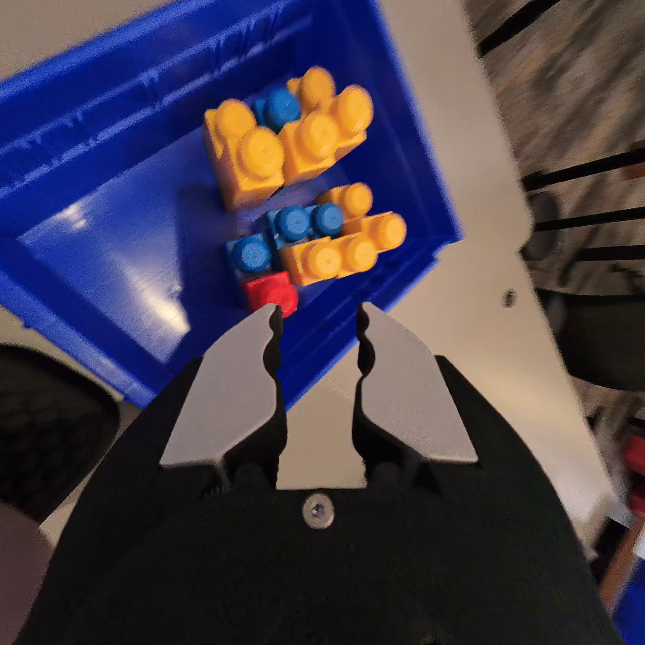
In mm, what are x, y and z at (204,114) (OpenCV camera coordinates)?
(-94, -166, 215)

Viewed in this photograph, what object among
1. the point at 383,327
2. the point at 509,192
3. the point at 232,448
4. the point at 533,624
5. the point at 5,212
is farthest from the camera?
the point at 509,192

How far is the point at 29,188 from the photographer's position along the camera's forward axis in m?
0.162

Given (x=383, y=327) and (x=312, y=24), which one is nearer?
(x=383, y=327)

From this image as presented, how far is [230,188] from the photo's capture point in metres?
0.204

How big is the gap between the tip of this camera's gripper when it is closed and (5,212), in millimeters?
202

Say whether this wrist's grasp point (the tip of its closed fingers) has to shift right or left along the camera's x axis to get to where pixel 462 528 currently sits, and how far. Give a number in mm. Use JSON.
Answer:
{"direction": "right", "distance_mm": 26}

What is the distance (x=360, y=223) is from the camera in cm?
22.7

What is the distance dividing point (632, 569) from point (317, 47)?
66.71 inches

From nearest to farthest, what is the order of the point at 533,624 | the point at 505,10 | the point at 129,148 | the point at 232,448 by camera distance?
the point at 533,624 < the point at 232,448 < the point at 129,148 < the point at 505,10

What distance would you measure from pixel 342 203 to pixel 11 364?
0.280m

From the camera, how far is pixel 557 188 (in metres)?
1.659

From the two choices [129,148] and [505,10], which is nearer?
[129,148]

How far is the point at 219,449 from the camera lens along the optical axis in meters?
0.064

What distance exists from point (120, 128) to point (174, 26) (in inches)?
2.62

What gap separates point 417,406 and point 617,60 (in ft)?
9.683

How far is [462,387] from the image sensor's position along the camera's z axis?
0.082m

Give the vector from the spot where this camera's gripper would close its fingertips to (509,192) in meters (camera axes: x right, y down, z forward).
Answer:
(0.287, -0.191, 0.267)

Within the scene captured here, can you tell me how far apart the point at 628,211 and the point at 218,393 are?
74.24 inches

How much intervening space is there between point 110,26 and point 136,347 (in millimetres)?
238

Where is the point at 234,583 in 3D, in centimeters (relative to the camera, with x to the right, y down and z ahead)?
(-1.4, 4.0, 4.2)

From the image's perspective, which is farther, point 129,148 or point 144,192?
point 144,192

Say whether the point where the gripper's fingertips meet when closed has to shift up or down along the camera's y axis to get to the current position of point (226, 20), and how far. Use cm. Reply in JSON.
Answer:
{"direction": "up", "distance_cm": 16.6}

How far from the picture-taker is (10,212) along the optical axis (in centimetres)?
16.8

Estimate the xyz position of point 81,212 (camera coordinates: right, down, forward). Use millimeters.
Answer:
(-183, -83, 205)

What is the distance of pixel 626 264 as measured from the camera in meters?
2.241

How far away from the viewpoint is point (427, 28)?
0.303 meters
